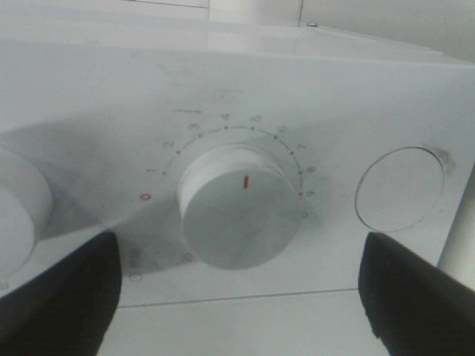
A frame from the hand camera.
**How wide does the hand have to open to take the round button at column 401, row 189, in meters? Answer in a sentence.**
The round button at column 401, row 189 is approximately 0.04 meters in width.

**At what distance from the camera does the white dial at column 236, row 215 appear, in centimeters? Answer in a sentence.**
The camera is separated from the white dial at column 236, row 215 by 11 centimeters.

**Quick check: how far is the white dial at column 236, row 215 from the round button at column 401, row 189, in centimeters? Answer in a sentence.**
The straight-line distance between the white dial at column 236, row 215 and the round button at column 401, row 189 is 7 centimeters.

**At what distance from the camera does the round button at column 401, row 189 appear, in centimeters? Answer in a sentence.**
The z-distance from the camera to the round button at column 401, row 189 is 14 centimeters.

